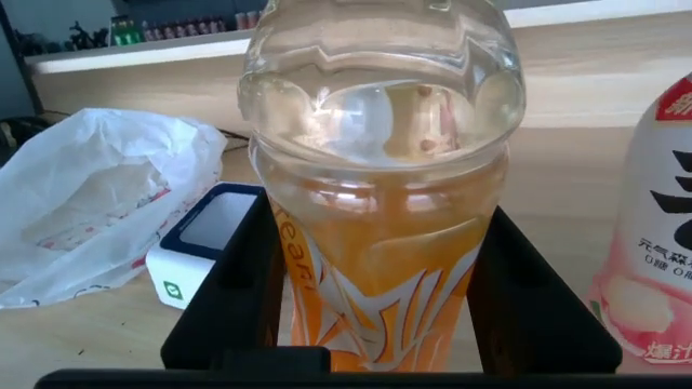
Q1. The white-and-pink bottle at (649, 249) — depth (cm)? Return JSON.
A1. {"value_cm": 16.8}

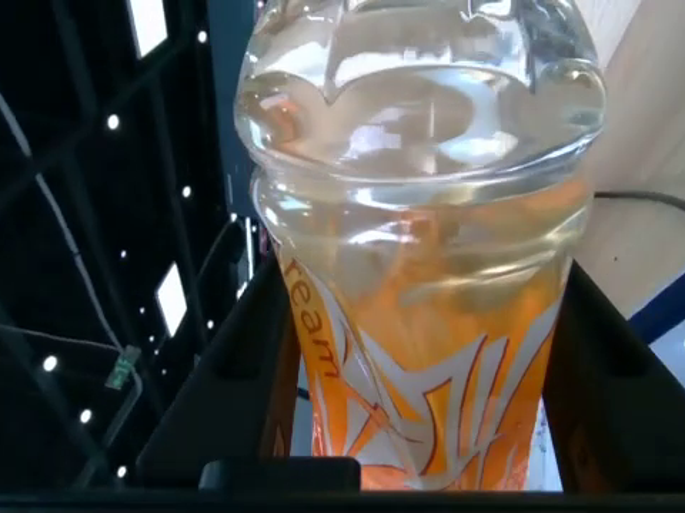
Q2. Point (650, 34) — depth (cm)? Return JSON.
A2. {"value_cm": 33.7}

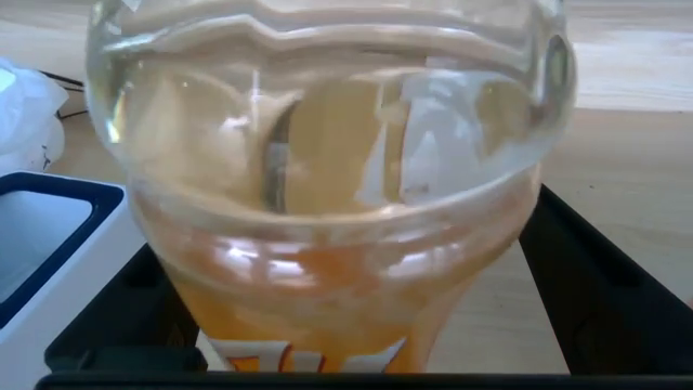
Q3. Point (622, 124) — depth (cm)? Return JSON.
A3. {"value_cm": 39.2}

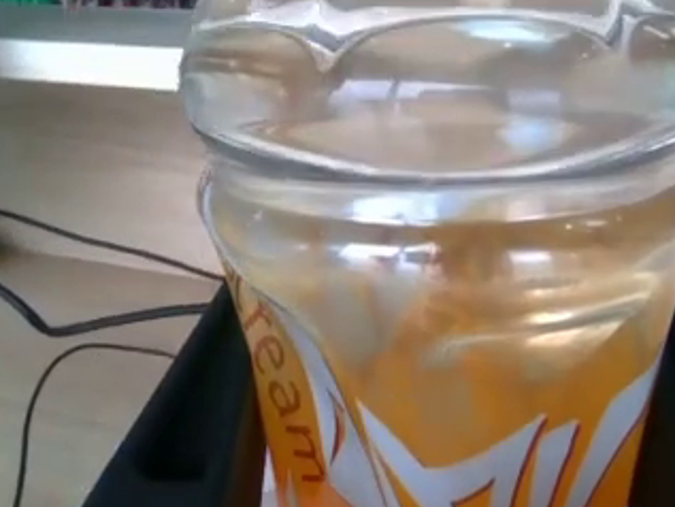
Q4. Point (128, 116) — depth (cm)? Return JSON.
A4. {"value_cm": 46.8}

